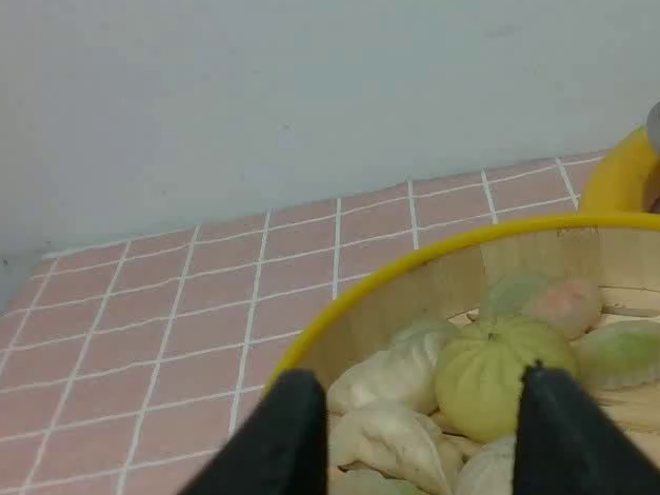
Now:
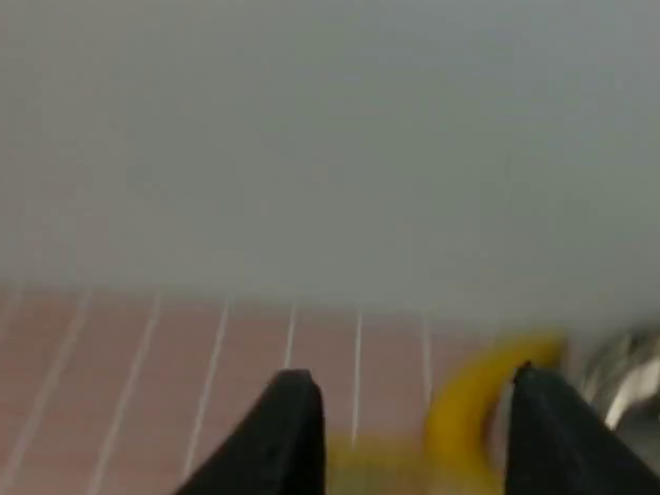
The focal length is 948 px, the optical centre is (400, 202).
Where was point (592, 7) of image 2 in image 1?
out of view
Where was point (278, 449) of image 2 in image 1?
on the gripper
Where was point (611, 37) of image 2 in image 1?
out of view
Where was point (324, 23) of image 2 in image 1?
out of view
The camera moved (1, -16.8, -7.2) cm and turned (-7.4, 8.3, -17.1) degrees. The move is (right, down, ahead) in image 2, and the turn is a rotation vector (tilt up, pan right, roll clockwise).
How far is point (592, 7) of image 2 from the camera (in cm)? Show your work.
In image 1: out of view, so can't triangulate
Depth ≈ 51.2 cm
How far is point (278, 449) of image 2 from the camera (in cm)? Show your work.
In image 1: it moves with the camera, so can't triangulate
Depth ≈ 9.2 cm
